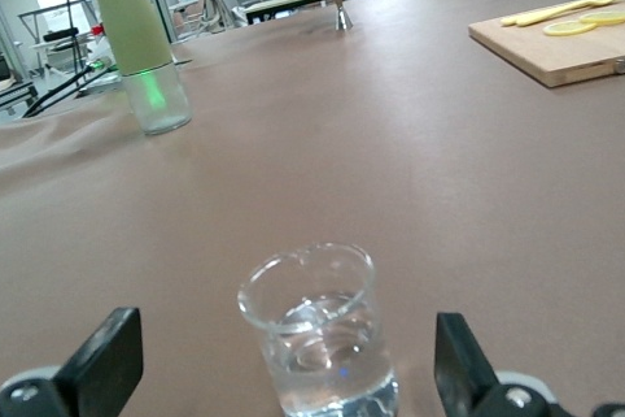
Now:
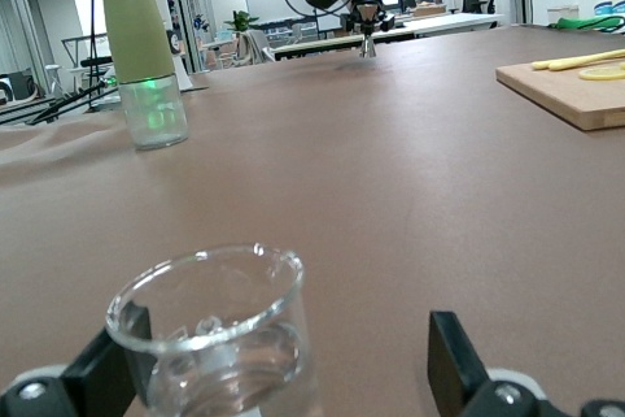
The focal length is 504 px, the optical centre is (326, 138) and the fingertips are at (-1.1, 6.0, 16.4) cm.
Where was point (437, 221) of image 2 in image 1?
[435, 184]
